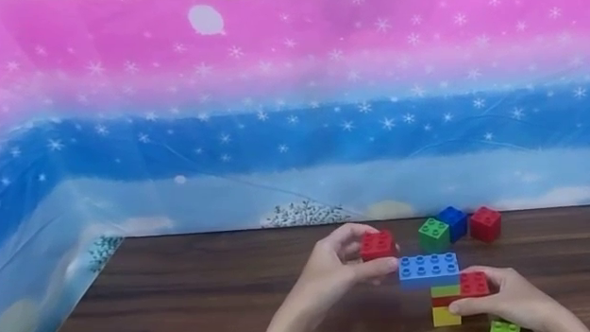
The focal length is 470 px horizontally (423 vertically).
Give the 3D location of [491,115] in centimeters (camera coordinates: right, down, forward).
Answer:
(25.8, -7.3, 58.4)

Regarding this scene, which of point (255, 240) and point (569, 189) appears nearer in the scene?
point (569, 189)

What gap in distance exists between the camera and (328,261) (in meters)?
0.484

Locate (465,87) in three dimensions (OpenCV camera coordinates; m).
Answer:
(0.217, -0.111, 0.572)

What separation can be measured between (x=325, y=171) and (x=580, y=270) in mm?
365

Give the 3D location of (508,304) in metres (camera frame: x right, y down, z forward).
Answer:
(0.222, 0.163, 0.478)

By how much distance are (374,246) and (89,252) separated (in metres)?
0.483

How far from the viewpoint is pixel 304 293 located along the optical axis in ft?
1.498

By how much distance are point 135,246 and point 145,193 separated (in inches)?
4.10

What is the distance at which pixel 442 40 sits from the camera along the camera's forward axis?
1.778ft

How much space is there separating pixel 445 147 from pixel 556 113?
159mm

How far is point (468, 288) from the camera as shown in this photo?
1.678ft

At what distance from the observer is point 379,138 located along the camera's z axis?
63.3 centimetres

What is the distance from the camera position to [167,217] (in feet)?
2.489

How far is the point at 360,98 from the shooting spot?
23.83 inches

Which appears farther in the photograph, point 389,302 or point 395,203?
point 395,203

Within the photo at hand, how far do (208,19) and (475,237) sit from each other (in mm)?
467

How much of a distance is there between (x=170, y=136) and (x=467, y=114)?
1.282ft

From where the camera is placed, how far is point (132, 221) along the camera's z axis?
2.534ft

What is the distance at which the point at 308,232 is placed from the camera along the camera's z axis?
752mm
